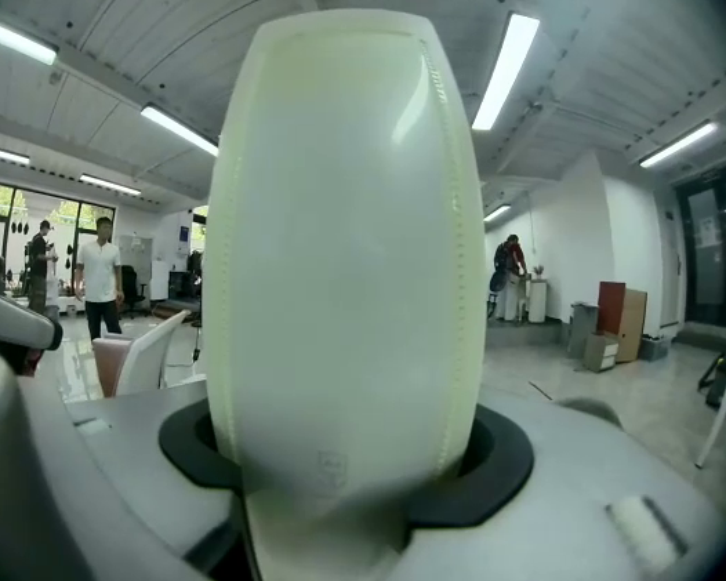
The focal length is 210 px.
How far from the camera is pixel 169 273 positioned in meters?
4.520

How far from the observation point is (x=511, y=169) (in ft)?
8.519

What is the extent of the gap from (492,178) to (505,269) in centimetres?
158.0

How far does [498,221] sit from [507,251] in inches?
71.37

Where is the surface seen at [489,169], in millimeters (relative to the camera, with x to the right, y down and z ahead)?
(1987, -1807, 2676)

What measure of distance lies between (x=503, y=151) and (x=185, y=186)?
5.928 m

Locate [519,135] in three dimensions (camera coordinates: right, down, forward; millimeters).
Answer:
(1949, -1788, 1827)

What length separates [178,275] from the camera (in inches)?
190.59

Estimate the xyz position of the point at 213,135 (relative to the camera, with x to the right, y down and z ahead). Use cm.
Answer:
(-199.6, -206.6, 194.8)

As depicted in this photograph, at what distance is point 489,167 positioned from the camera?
267.4cm

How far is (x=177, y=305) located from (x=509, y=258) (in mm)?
7056

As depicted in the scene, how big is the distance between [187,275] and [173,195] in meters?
2.530

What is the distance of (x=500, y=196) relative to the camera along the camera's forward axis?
390.9cm

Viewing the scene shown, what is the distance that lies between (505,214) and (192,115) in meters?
6.116

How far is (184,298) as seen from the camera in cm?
464.8

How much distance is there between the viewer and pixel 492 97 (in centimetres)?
111.1

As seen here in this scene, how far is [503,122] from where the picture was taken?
1.780 meters

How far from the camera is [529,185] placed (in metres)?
3.174
